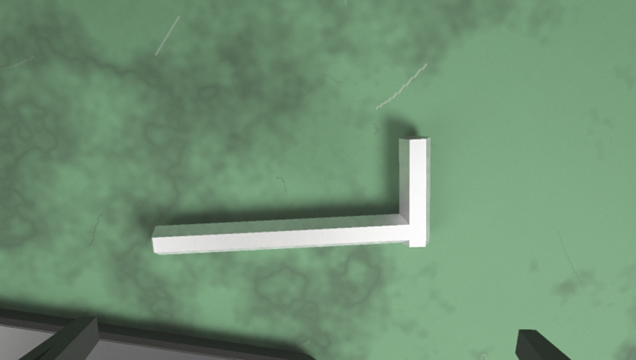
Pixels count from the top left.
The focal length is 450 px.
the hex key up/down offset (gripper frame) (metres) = 0.013 up
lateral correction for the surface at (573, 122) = right
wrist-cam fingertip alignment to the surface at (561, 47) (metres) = 0.077 to the right, 0.068 up
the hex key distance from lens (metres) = 0.140
